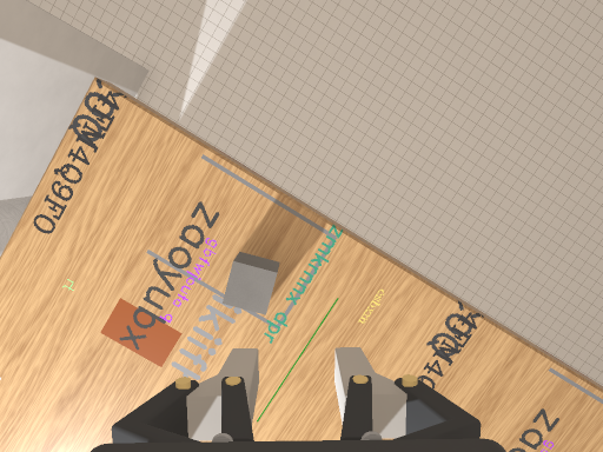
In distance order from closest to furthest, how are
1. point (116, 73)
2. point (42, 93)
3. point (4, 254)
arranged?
point (4, 254), point (42, 93), point (116, 73)

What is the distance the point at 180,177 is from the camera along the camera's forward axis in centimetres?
31.6

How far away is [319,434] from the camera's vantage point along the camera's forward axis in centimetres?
34.5

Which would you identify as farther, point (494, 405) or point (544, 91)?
point (544, 91)

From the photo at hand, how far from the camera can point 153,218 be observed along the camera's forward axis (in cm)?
32.0

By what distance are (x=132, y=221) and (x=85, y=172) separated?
48 mm

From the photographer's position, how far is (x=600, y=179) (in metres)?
1.178

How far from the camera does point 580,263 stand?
121.2 centimetres

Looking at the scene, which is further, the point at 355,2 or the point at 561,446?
the point at 355,2

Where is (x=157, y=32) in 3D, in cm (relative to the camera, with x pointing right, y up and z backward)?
(-36.8, 49.4, -112.8)

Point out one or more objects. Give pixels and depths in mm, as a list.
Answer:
- cube (251, 283): 296 mm

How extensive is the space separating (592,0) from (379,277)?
1.198m

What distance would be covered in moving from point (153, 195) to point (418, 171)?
37.93 inches

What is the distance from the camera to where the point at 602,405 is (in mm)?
340

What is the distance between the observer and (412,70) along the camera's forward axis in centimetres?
113.8

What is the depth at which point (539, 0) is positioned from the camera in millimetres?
1112

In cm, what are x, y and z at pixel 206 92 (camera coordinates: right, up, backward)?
(-24.6, 34.7, -115.0)

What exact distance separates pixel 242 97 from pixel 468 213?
67.7cm
